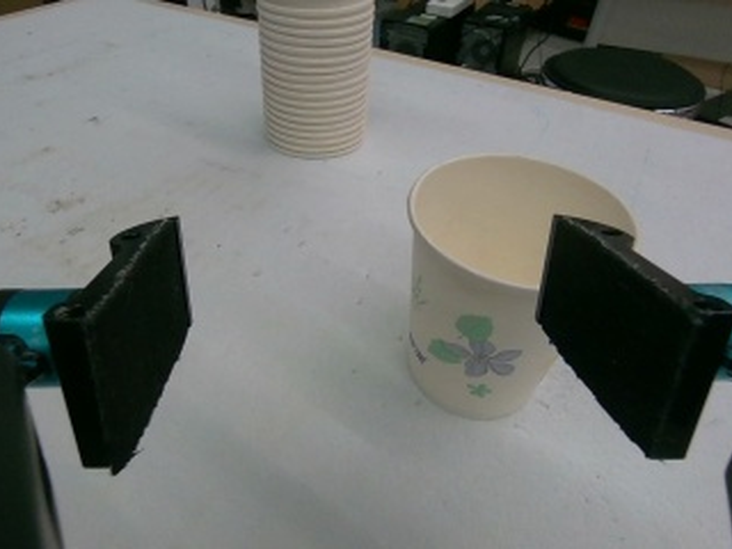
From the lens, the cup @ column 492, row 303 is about 15.0 cm away.
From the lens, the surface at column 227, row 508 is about 16.4 cm away.
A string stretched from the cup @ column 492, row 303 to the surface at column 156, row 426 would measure 13.1 cm.
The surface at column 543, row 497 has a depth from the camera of 17.7 cm.
